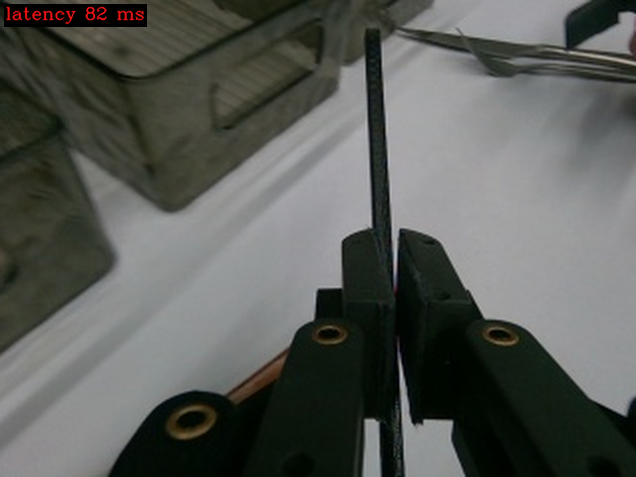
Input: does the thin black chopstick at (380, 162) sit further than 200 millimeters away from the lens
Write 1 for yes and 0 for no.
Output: 0
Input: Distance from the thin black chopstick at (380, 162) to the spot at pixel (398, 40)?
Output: 260 millimeters
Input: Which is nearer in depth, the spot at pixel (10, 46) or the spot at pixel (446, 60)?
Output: the spot at pixel (10, 46)
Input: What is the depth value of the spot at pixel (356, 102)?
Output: 293 millimeters
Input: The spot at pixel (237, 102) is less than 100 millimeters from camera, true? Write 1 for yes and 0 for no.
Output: 0
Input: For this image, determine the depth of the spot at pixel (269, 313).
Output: 197 millimeters
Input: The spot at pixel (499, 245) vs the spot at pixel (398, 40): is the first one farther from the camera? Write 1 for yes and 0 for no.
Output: 0
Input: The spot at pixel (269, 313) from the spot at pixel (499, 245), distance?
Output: 130 millimeters
